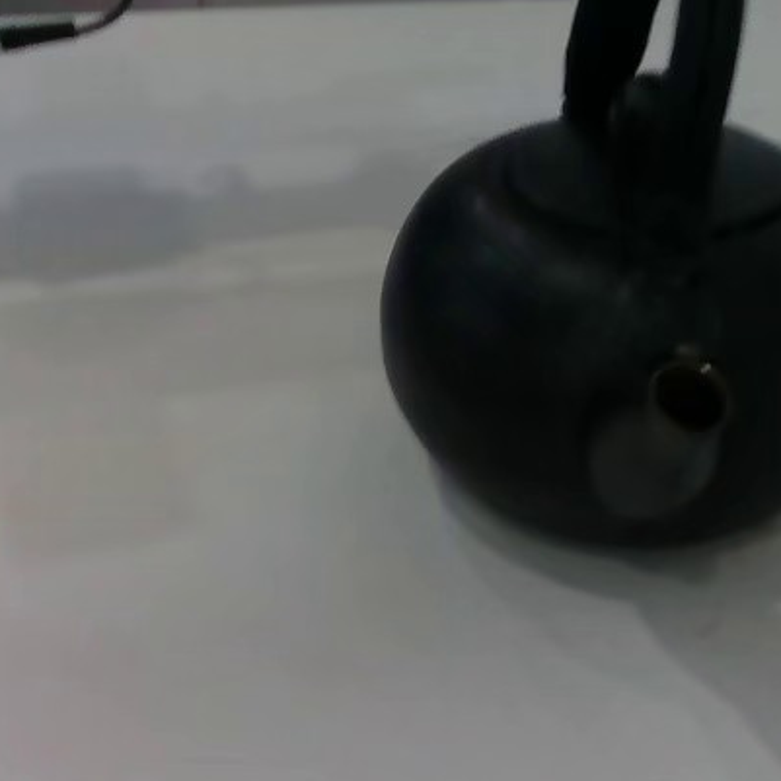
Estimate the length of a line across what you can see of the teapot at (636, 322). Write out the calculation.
Physical span: about 11.3 cm
Opposite edges: (530, 124), (746, 528)
Span in pixels = sqrt((746 - 530)^2 + (528 - 124)^2) = 458 px
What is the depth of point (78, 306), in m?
0.382
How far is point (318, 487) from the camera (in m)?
0.312
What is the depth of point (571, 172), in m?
0.270
